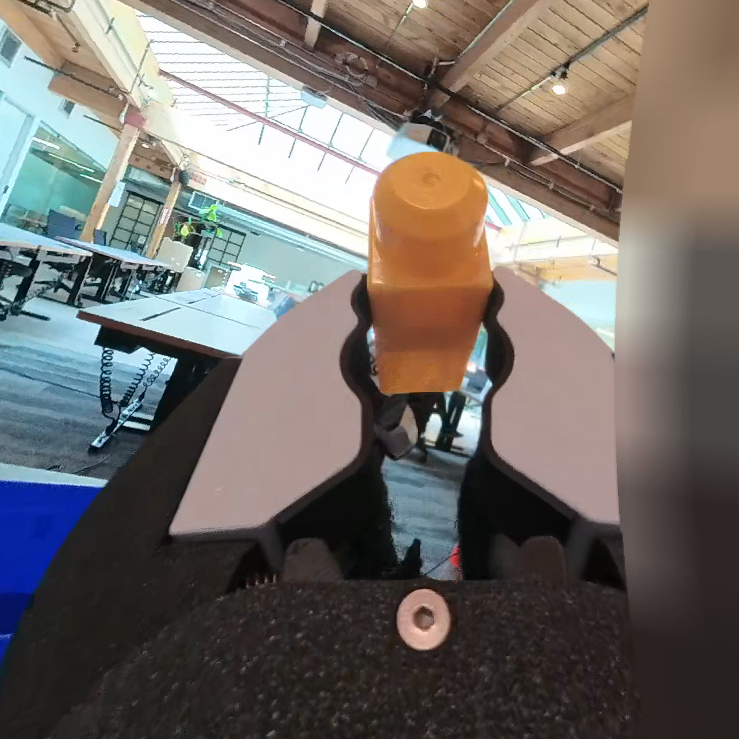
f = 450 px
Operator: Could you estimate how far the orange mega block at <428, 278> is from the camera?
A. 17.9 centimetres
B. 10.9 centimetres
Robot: B.
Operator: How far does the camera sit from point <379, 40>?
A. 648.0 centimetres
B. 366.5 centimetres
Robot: B.
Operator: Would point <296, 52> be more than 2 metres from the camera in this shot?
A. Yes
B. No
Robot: A.
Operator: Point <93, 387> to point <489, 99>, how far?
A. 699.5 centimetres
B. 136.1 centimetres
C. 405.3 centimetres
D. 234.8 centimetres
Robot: C.
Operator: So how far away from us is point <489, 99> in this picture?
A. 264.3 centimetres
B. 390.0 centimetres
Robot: B.
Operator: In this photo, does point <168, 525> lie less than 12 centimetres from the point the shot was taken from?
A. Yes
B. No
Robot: A.
